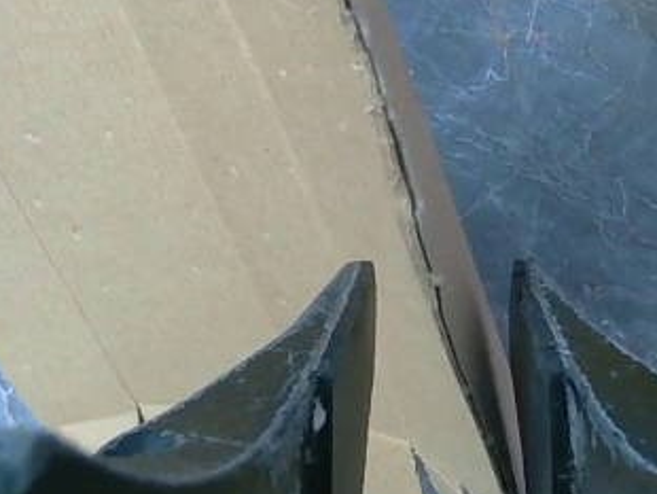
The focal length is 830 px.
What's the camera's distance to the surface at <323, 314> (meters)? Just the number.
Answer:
0.122
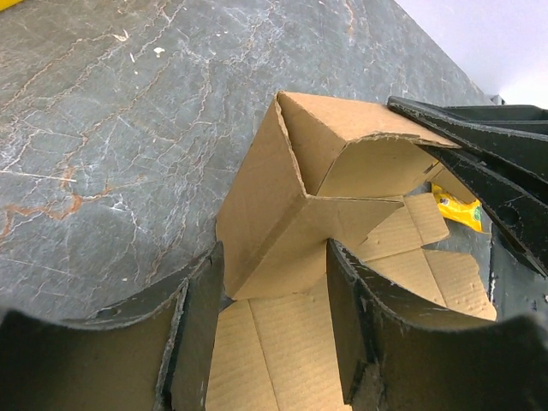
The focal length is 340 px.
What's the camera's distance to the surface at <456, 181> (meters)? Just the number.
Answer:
0.318
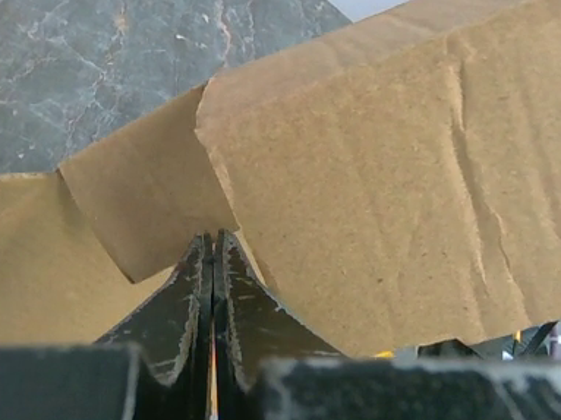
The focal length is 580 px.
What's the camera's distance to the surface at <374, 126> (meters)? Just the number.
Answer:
0.134
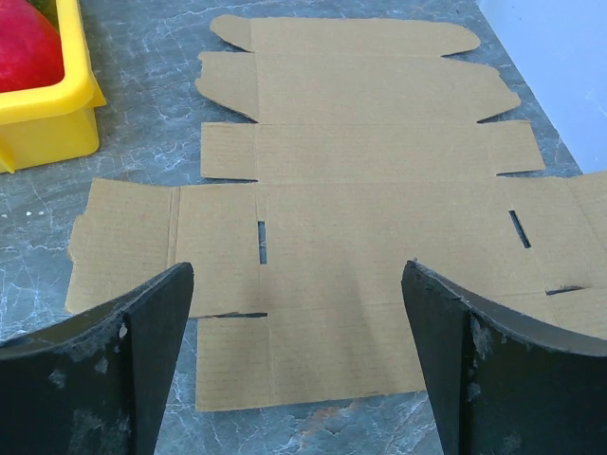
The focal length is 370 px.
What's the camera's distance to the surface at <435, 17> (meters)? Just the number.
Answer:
0.375
